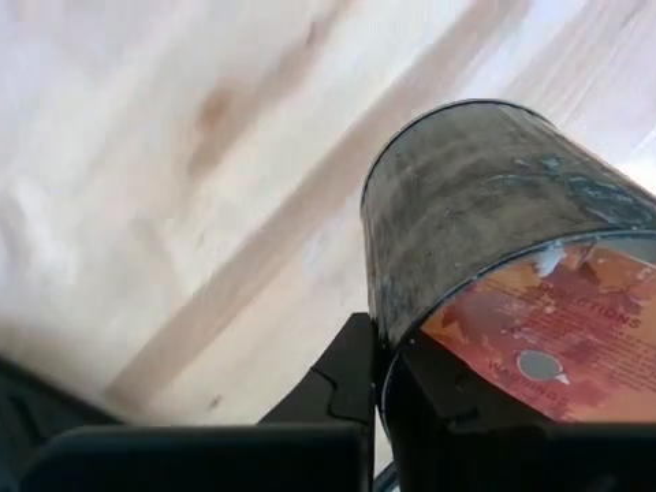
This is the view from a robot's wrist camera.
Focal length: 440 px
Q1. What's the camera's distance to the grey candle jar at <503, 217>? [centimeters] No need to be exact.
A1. 8 cm.

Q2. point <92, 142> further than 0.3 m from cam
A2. No.

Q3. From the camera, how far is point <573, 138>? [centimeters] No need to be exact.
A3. 27 cm.

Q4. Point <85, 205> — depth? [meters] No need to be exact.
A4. 0.20 m.

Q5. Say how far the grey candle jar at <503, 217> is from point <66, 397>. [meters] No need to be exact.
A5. 0.24 m.

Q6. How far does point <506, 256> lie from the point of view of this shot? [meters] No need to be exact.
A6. 0.07 m.

